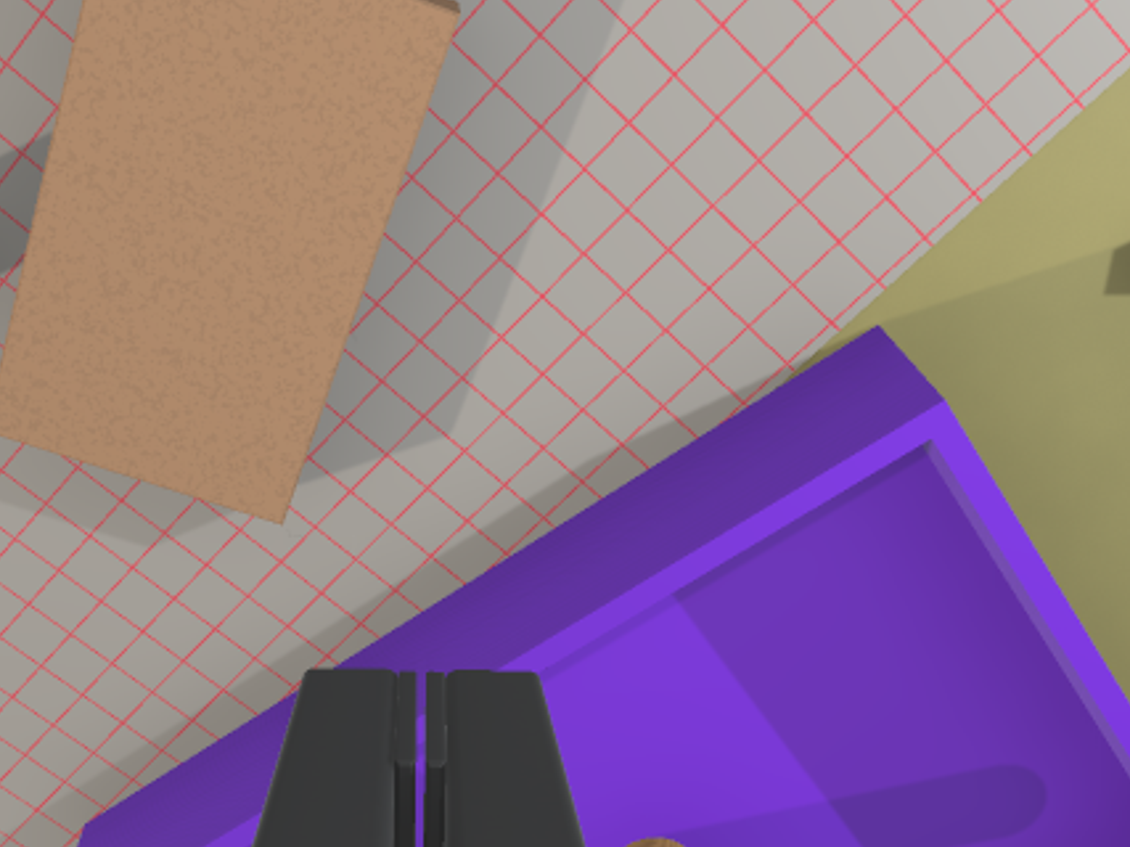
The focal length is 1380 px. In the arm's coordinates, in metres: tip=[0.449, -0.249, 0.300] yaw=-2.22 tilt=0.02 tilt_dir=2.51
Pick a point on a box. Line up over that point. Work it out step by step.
Box: at (213, 199)
Where the gripper would land: (428, 163)
Offset right in the image: about -0.051 m
Offset up in the image: about -0.004 m
Image right, in the arm's axes = (cos(yaw), sin(yaw)) = (cos(-2.22), sin(-2.22)) = (-0.605, -0.797)
Image up, in the arm's axes = (-sin(yaw), cos(yaw)) = (0.797, -0.605)
Move = offset right * image right + offset up * image up = -0.051 * (-0.605, -0.797) + (-0.004) * (0.797, -0.605) = (0.028, 0.043) m
Target = tip + move = (0.449, -0.249) + (0.028, 0.043) = (0.477, -0.206) m
Distance to move = sqrt(0.028^2 + 0.043^2) = 0.051 m
Lined up already (within 0.02 m)? 0.051 >= 0.02, so no
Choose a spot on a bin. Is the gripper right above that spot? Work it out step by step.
Bin: at (792, 766)
Where the gripper would land: (428, 163)
Offset right in the image: about 0.114 m
Offset up in the image: about -0.182 m
Image right, in the arm's axes = (cos(yaw), sin(yaw)) = (cos(-2.22), sin(-2.22)) = (-0.605, -0.797)
Image up, in the arm's axes = (-sin(yaw), cos(yaw)) = (0.797, -0.605)
Move = offset right * image right + offset up * image up = 0.114 * (-0.605, -0.797) + (-0.182) * (0.797, -0.605) = (-0.214, 0.019) m
Target = tip + move = (0.449, -0.249) + (-0.214, 0.019) = (0.235, -0.230) m
Distance to move = sqrt((-0.214)^2 + 0.019^2) = 0.215 m
Lined up (within 0.02 m)? 0.215 >= 0.02, so no
